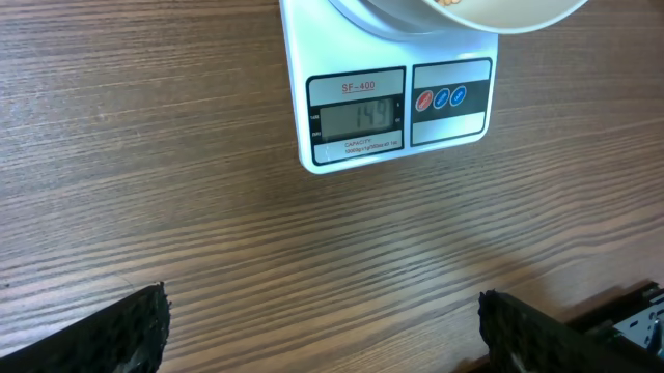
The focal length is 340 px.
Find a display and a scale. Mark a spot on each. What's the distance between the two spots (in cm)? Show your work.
Display: pixel (363, 117), depth ~ 21.6 cm
Scale: pixel (392, 78), depth ~ 21.3 cm
Offset across the image ~ 3.1 cm
Depth offset = 21.6 - 21.3 = 0.3 cm
Total distance = sqrt(offset across the image**2 + depth offset**2) = sqrt(3.1**2 + 0.3**2) = 3.1 cm
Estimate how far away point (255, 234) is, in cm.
22.7
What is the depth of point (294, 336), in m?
0.259
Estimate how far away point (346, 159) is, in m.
0.221
